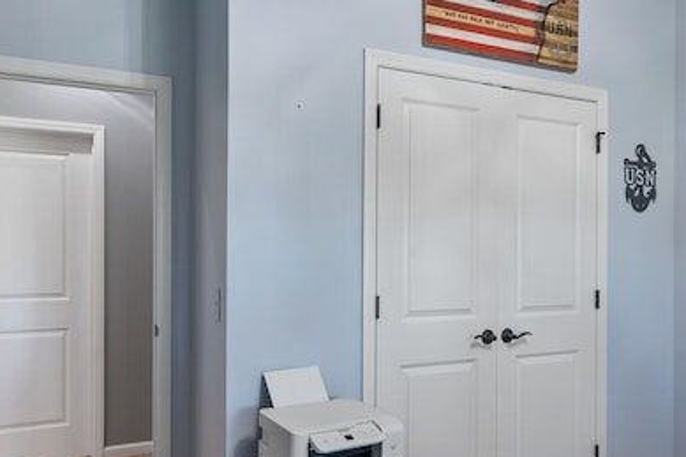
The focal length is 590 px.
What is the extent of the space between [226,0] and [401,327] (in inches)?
56.8

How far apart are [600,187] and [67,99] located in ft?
10.3

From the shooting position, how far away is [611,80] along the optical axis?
308 centimetres

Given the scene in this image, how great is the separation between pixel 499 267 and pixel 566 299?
45 centimetres

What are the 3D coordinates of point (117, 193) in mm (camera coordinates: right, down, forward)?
(-1474, -225, 3921)

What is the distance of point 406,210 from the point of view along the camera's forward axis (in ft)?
8.25

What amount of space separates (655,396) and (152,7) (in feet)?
10.5

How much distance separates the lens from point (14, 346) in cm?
377

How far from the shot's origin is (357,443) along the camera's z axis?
1.87 meters

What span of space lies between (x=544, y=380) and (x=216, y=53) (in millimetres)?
2077

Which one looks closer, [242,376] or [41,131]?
[242,376]

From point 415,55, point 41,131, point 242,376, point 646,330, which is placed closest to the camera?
point 242,376

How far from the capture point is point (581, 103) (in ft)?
9.73

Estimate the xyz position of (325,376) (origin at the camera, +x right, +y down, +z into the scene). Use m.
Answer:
(-0.07, 0.59, 2.32)

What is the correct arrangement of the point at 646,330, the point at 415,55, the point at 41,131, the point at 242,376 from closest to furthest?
the point at 242,376 < the point at 415,55 < the point at 646,330 < the point at 41,131

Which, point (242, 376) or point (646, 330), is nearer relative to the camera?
point (242, 376)

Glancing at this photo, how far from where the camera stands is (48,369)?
3829 millimetres

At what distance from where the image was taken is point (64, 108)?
3.75 metres

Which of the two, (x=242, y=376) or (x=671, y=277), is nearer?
(x=242, y=376)

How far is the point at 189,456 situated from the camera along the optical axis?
285 cm

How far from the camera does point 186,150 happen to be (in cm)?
288

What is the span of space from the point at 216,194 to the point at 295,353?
0.70 m

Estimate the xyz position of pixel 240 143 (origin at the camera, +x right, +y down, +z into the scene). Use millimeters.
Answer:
(-375, -308, 2208)
